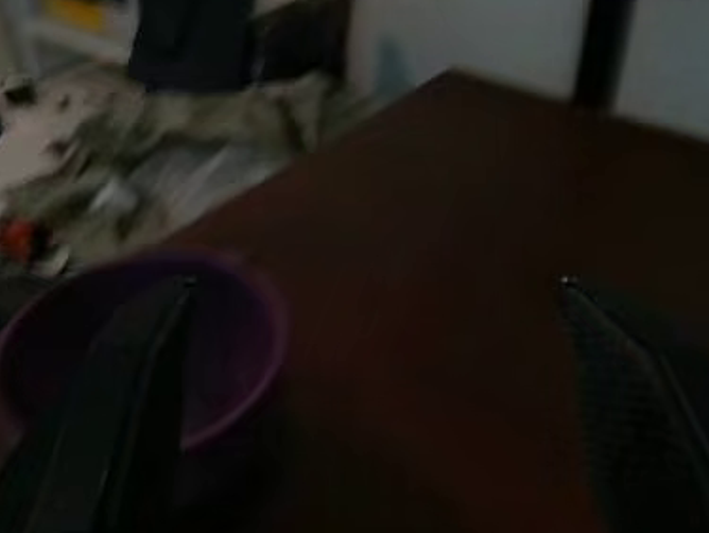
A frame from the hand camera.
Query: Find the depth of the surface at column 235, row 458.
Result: 263 mm
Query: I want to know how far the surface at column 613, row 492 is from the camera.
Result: 94 mm
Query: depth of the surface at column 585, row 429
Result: 105 mm
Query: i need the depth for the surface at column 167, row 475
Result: 89 mm
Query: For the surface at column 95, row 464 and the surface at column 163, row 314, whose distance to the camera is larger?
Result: the surface at column 163, row 314
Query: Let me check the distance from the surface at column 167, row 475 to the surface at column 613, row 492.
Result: 51 mm
